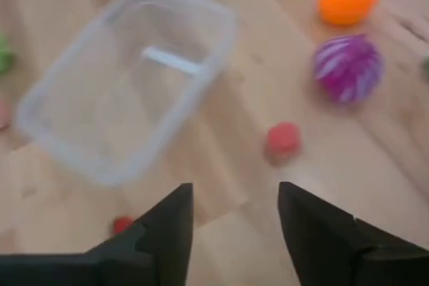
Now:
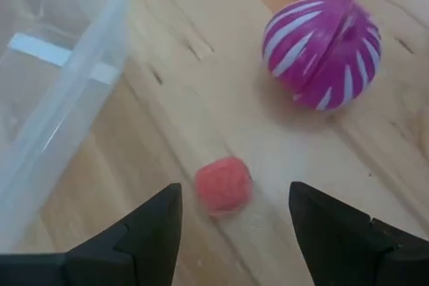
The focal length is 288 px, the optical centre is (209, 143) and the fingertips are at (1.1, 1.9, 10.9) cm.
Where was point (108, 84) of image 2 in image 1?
[212, 80]
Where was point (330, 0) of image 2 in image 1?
[351, 37]
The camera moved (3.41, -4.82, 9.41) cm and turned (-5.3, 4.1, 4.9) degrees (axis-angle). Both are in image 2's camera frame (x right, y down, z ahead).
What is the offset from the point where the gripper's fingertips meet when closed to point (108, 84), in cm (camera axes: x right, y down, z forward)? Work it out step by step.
In image 1: (212, 80)
Lens distortion: small
Corrected for the turn = (212, 80) rotated by (5.3, -4.1, -4.9) degrees = (184, 52)
Parallax in x = 184 - 108 = 76 px
Pixels from centre = 184 - 209 = -25 px
Depth = (focal length * move right - pixels from centre * move ahead) / parallax = (288 * 3.41 - (-25) * 9.41) / 76 = (982.08 - (-235.25)) / 76 = 1217.33 / 76 = 16.0 cm
Right of the camera = (x - centre x) * depth / focal length = (108 - 209) * 16.0 / 288 = -5.6 cm
Down from the camera = (y - centre y) * depth / focal length = (84 - 143) * 16.0 / 288 = -3.3 cm
From the fingertips = (right, down, depth) - fingertips = (-5.6, -3.3, 16.0) - (1.1, 1.9, 10.9) = (-6.7, -5.2, 5.1) cm
Between the fingers? no
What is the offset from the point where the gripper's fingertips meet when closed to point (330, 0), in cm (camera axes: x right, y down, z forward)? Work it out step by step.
In image 1: (351, 37)
Lens distortion: small
Corrected for the turn = (351, 37) rotated by (5.3, -4.1, -4.9) degrees = (321, -2)
Parallax in x = 321 - 330 = -9 px, too small to triangulate
Depth by eye ~ 12.2 cm
Right of the camera = (x - centre x) * depth / focal length = (330 - 209) * 12.2 / 288 = 5.1 cm
Down from the camera = (y - centre y) * depth / focal length = (0 - 143) * 12.2 / 288 = -6.1 cm
From the fingertips = (right, down, depth) - fingertips = (5.1, -6.1, 12.2) - (1.1, 1.9, 10.9) = (4.0, -8.0, 1.3) cm
Between the fingers? no
